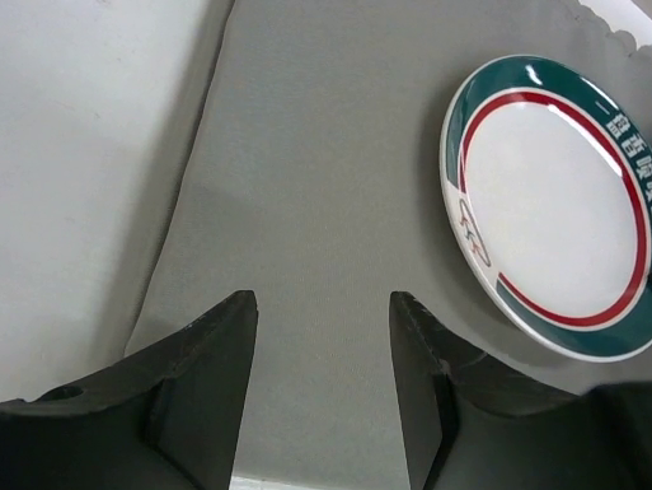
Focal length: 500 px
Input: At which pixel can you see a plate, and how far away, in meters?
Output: (563, 204), 0.331 m
